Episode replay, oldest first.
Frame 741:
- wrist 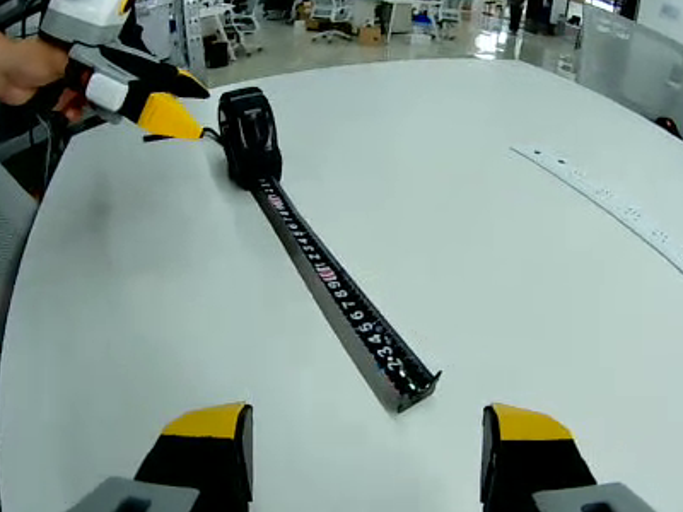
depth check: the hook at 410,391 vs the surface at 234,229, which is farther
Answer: the surface at 234,229
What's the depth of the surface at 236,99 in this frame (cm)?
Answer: 29.7 cm
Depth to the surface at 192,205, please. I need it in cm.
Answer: 29.2 cm
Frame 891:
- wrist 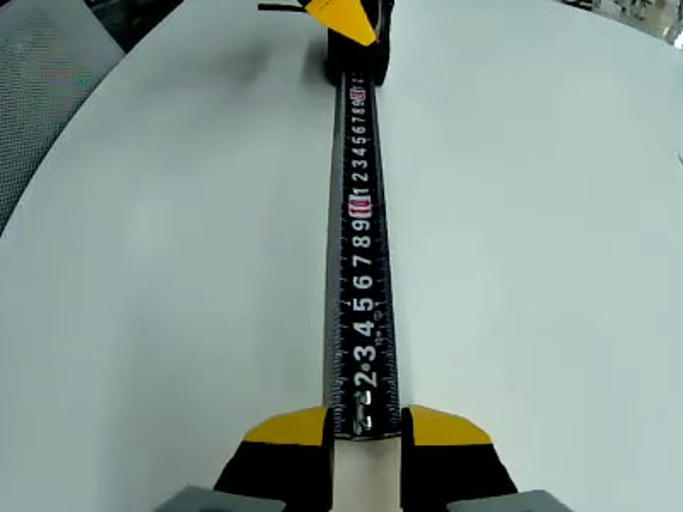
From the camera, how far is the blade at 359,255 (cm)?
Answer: 14.9 cm
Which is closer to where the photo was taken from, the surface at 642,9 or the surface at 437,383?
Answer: the surface at 437,383
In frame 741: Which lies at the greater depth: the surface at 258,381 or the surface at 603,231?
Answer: the surface at 603,231
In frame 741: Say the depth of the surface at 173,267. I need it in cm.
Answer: 24.1 cm
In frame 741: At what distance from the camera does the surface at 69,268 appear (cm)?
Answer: 23.6 cm
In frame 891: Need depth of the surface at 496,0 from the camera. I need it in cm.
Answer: 38.1 cm
